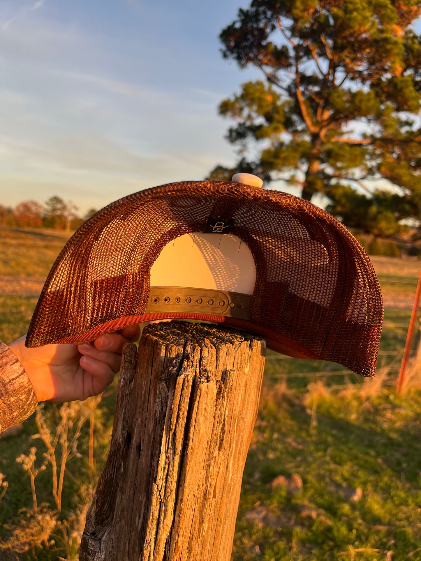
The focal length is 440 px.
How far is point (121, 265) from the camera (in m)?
0.326
